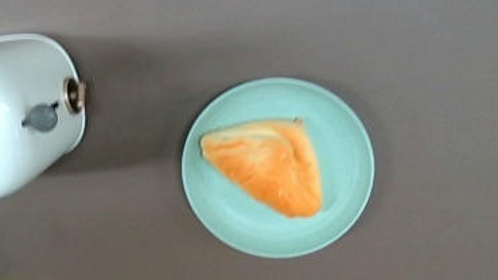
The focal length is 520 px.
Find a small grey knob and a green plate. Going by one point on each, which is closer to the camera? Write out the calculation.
Small grey knob: at (41, 119), depth: about 43.0 cm
Green plate: at (241, 221), depth: about 58.0 cm
Depths: 43.0 < 58.0
Closer to the camera: small grey knob
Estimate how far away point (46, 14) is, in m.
0.557
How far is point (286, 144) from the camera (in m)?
0.527
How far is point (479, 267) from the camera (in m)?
0.569
